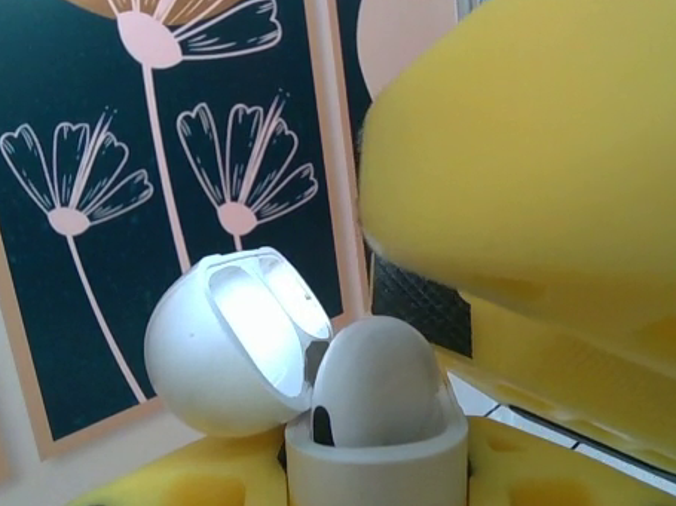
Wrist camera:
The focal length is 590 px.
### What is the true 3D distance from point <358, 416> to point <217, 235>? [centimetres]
Roughly 49.3 cm.

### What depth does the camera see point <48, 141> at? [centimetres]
Roughly 44.3 cm.

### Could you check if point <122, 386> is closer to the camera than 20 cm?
No.

